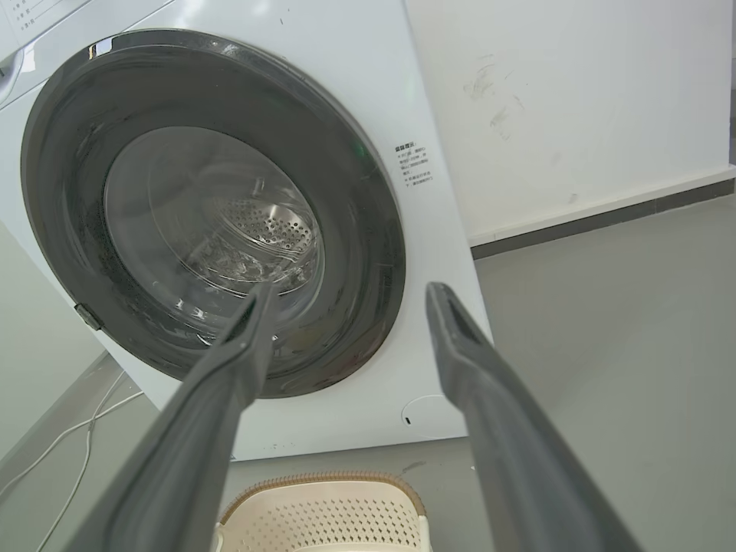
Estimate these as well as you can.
**Question:** Quick one: depth of the spot at pixel [340, 402]?
**Answer:** 62.2 centimetres

**Question:** Which sits further from the lens, the door located at [71, 199] or the spot at pixel [301, 441]?
**Answer:** The spot at pixel [301, 441]

**Question:** How far does the spot at pixel [328, 201] lie from the point of view of this shot?
**Answer:** 39.6 centimetres

**Question:** Is it the case that the spot at pixel [599, 26] is closer to the camera than the spot at pixel [346, 208]? Return a boolean.
**Answer:** False

